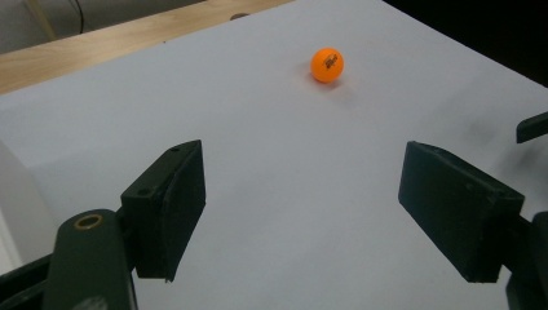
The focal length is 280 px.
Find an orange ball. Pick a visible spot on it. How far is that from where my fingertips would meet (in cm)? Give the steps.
Where the fingertips would meet: pixel (298, 160), depth: about 11.2 cm
Orange ball: pixel (327, 61), depth: about 32.7 cm
Ahead = object depth - fingertip depth = 32.7 - 11.2 = 21.5 cm
Right of the fingertips: about 5.3 cm
Down from the fingertips: about -11.2 cm
Distance = sqrt(ahead^2 + right^2 + down^2) = sqrt(21.5^2 + 5.3^2 + (-11.2)^2) = 24.8 cm
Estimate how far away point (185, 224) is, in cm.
8.1
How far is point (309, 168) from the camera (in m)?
0.274
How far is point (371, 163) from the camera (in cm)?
28.8
